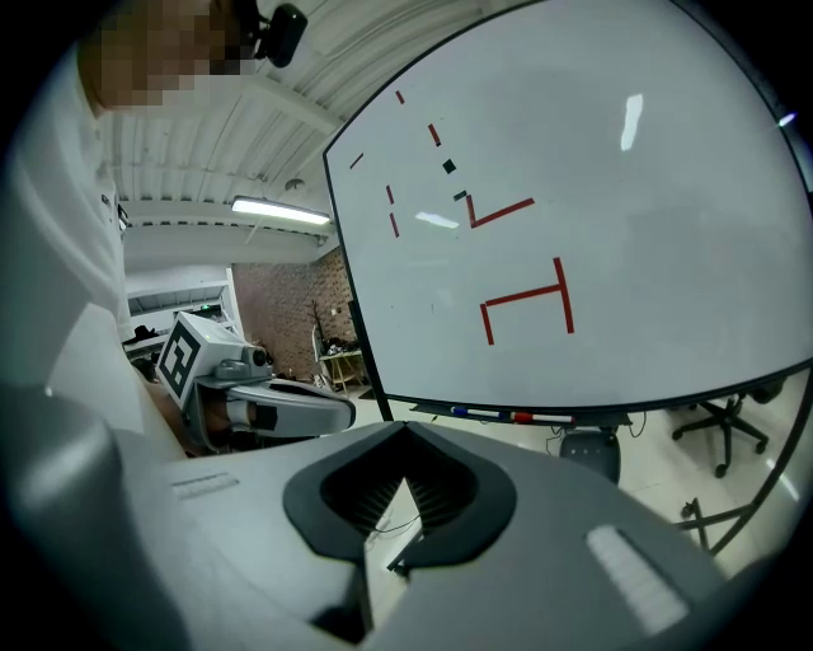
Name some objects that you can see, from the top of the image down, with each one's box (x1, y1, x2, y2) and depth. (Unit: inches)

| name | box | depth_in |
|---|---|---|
| fluorescent ceiling light | [232, 198, 330, 225] | 58.4 |
| fluorescent ceiling light | [415, 212, 459, 229] | 14.2 |
| wooden table | [319, 351, 362, 395] | 118.8 |

